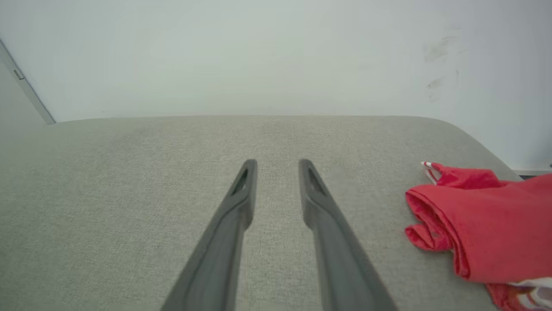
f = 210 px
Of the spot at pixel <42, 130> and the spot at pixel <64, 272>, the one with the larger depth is the spot at pixel <42, 130>.
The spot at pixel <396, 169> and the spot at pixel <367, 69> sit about 38 centimetres from each other.
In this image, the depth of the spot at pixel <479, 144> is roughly 39 centimetres.
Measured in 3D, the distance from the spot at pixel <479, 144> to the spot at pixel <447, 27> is 32 centimetres.
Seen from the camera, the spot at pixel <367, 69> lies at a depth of 58 centimetres.
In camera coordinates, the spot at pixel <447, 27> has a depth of 50 centimetres.
